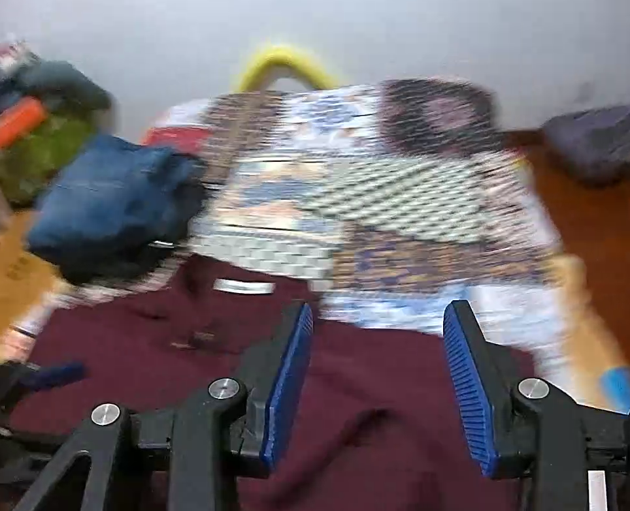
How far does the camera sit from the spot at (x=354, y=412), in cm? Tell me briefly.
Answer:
From where the picture was taken, the spot at (x=354, y=412) is about 30.6 centimeters away.
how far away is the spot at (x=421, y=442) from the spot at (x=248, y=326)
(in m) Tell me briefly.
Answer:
Taking depth into account, the spot at (x=248, y=326) and the spot at (x=421, y=442) are 0.244 meters apart.
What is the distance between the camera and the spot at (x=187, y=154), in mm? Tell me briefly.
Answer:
Measured from the camera, the spot at (x=187, y=154) is 724 millimeters away.
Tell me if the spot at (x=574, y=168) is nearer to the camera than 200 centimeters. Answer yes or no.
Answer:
Yes
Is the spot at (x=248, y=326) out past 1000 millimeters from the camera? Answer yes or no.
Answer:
No
